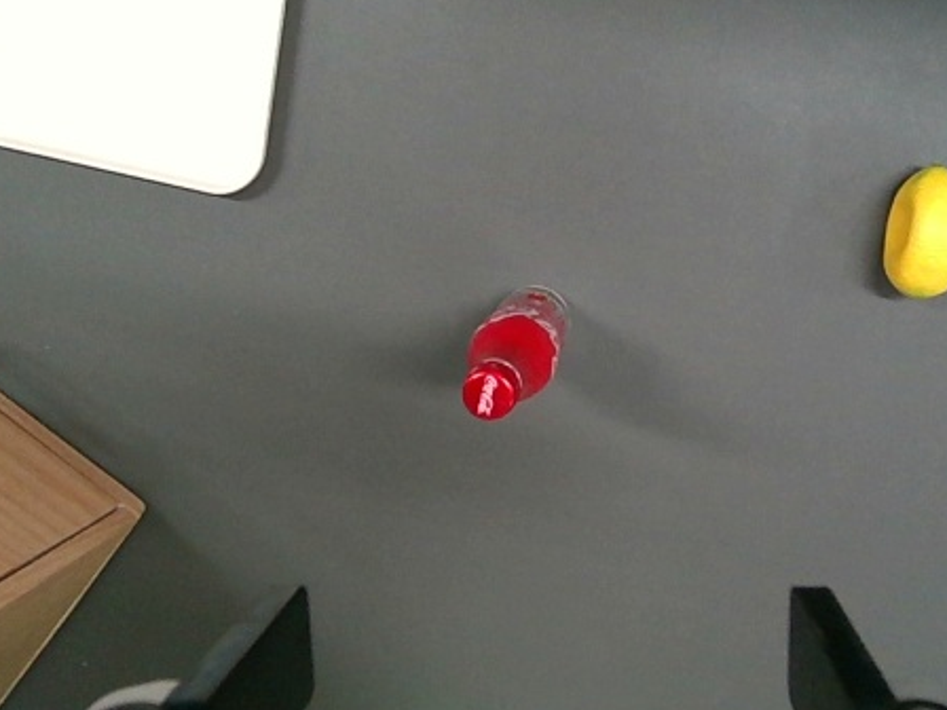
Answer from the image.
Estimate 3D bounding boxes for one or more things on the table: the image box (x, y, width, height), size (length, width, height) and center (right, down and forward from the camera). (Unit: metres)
red bottle: [463, 287, 106, 134]; [0.044, 0.043, 0.191]; [0.033, -0.013, 0.498] m

